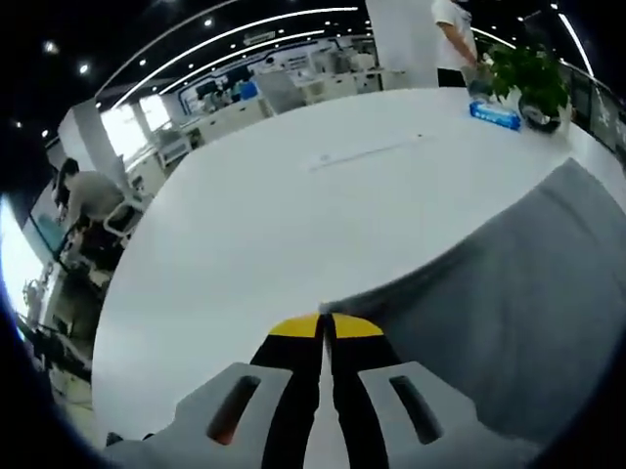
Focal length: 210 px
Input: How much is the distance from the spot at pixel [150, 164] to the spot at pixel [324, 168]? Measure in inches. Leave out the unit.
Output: 115.7
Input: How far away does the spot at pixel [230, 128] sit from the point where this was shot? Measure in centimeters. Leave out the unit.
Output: 213.7
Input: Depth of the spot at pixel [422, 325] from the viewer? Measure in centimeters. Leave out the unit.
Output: 12.5
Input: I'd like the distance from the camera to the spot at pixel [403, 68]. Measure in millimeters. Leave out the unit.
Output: 2298
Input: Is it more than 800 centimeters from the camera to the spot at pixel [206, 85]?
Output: no
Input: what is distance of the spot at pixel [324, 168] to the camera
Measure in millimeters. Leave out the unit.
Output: 343
